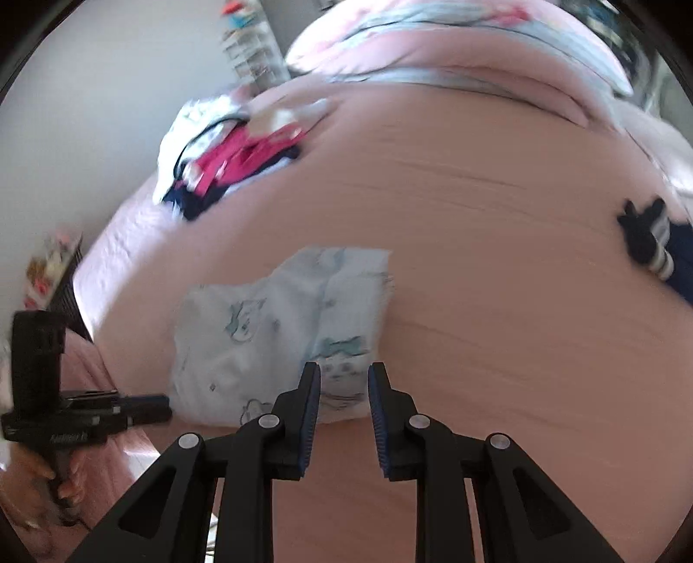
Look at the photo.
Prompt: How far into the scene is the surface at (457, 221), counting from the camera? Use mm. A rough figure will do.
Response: Approximately 240 mm.

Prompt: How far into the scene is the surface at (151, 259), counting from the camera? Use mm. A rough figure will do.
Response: Approximately 348 mm.

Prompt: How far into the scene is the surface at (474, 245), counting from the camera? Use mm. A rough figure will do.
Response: Approximately 220 mm.

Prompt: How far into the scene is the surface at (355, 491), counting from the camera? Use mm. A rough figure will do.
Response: Approximately 139 mm.

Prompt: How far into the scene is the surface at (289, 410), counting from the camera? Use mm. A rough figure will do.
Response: Approximately 82 mm.

